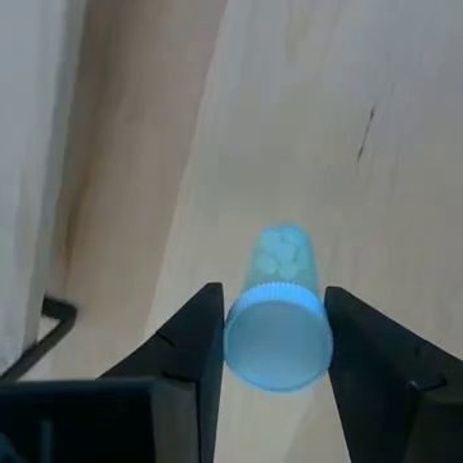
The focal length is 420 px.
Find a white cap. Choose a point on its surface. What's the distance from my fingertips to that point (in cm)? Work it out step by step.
Where the fingertips would meet: at (281, 309), depth ≈ 11.0 cm
White cap: at (278, 341), depth ≈ 9.3 cm
Forward = object depth − fingertip depth = 9.3 − 11.0 = -1.7 cm
Right of the fingertips ≈ -0.2 cm
Down from the fingertips ≈ 0.4 cm
Distance = √(forward² + right² + down²) = √((-1.7)² + (-0.2)² + 0.4²) = 1.8 cm
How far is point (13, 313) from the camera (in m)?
0.18
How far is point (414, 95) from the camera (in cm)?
17.6
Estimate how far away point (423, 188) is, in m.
0.19
